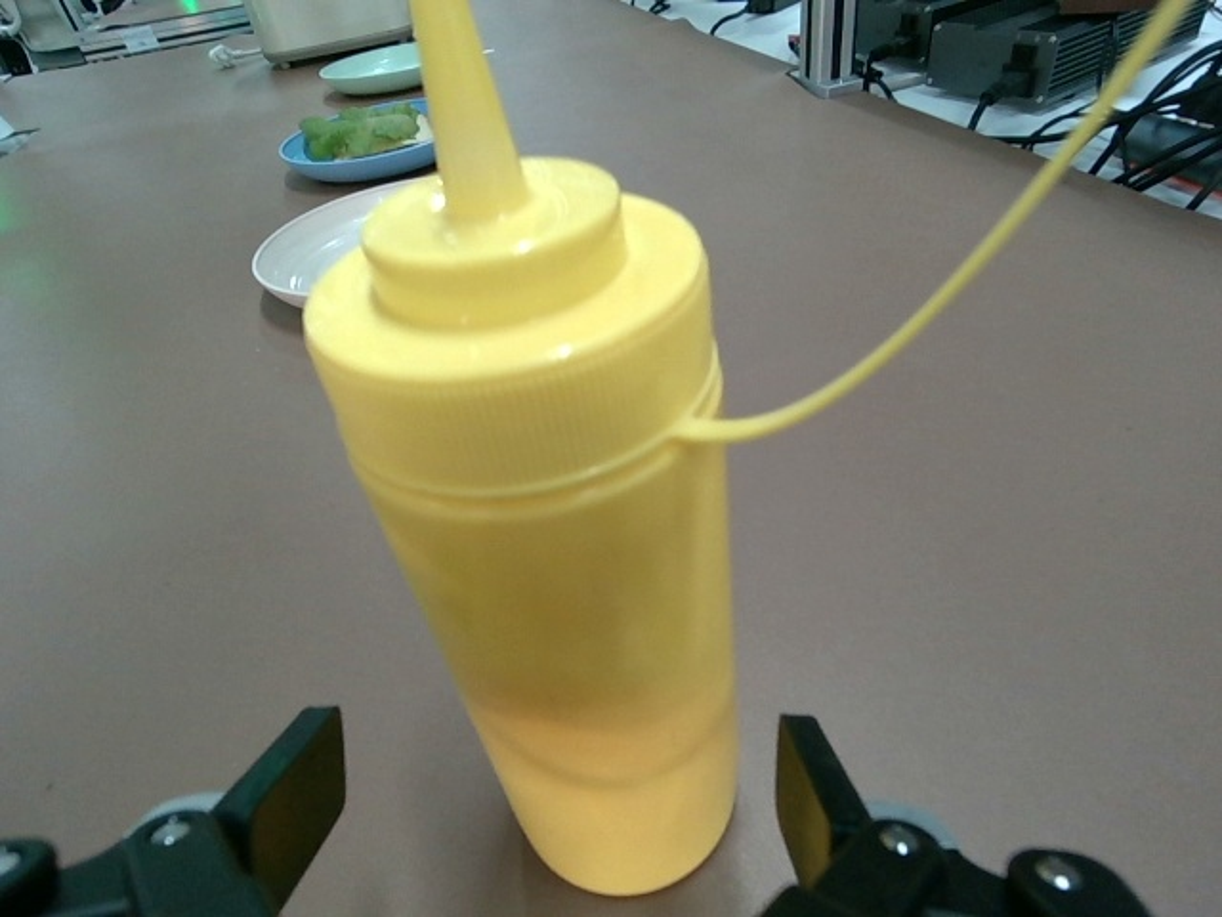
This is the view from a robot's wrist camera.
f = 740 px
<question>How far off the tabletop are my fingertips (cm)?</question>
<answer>6.0</answer>
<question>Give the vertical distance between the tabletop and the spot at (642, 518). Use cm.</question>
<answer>13.4</answer>
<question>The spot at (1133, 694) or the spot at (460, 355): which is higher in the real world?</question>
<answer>spot at (460, 355)</answer>
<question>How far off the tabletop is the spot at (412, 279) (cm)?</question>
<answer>17.0</answer>
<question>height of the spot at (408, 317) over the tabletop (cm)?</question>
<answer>16.5</answer>
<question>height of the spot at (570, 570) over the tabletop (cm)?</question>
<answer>12.9</answer>
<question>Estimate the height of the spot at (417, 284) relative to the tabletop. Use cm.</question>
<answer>17.0</answer>
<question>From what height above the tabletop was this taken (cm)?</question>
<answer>20.9</answer>
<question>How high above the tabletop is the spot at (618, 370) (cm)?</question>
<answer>15.9</answer>
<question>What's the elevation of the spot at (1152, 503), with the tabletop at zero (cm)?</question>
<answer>0.0</answer>
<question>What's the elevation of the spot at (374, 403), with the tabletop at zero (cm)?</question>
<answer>15.9</answer>
